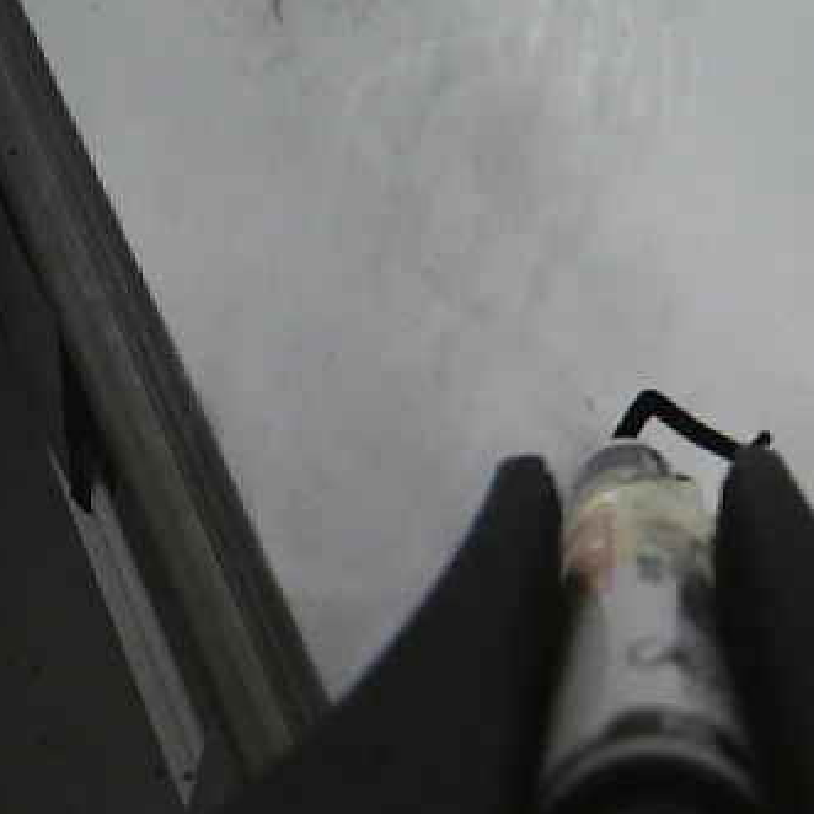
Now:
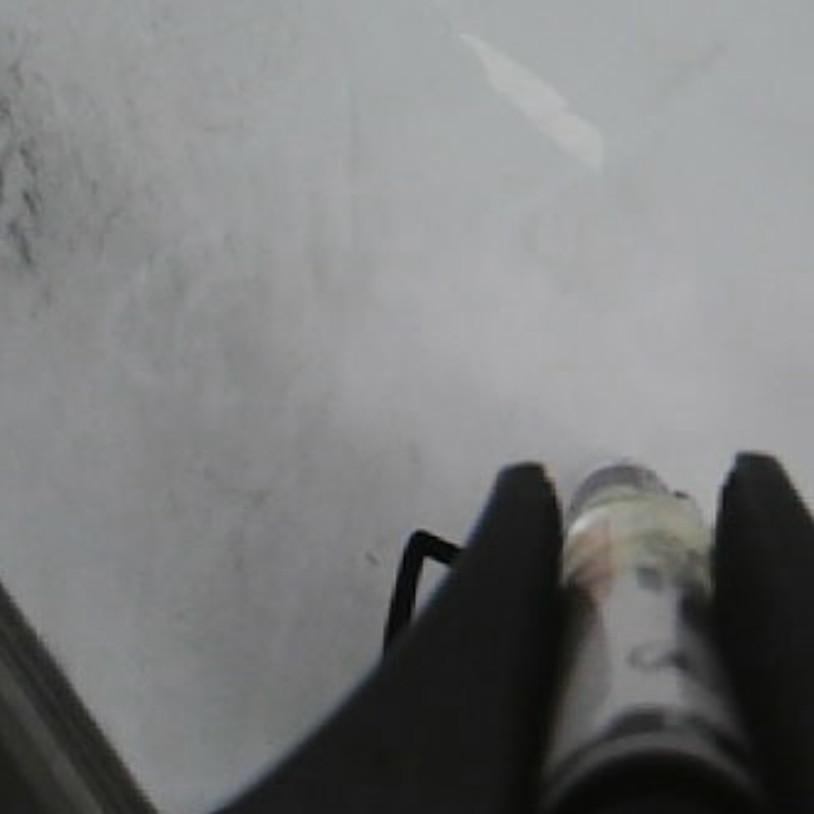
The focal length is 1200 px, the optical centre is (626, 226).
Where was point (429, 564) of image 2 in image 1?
[653, 422]
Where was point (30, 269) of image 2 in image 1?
[277, 23]
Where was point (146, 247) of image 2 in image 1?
[414, 30]
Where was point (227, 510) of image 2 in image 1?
[439, 316]
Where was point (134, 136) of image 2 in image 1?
out of view
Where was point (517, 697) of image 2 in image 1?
on the gripper
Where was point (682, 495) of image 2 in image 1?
out of view
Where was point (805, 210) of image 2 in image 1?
out of view
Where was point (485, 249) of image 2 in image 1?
[800, 122]
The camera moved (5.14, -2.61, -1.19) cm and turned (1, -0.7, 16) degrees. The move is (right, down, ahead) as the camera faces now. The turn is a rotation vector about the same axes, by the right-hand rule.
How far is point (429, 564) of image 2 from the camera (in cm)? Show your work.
Match in image 1: (653, 422)
Lens distortion: small
With the camera's turn undone = (653, 422) rotated by (-1, 0.7, -16) degrees = (724, 426)
Parallax in x = 724 - 429 = 295 px
Pixels from centre = 724 - 626 = 98 px
Depth = (focal length * move right - pixels from centre * move ahead) / parallax = (1200 * 5.14 - 98 * (-1.19)) / 295 = (6168 - (-116.62)) / 295 = 6284.62 / 295 = 21.3 cm
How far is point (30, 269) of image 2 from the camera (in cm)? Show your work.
Match in image 1: (277, 23)
Lens distortion: small
With the camera's turn undone = (277, 23) rotated by (-1, 0.7, -16) degrees = (254, 146)
Parallax in x = 254 - 30 = 224 px
Pixels from centre = 254 - 626 = -372 px
Depth = (focal length * move right - pixels from centre * move ahead) / parallax = (1200 * 5.14 - (-372) * (-1.19)) / 224 = (6168 - 442.68) / 224 = 5725.32 / 224 = 25.6 cm
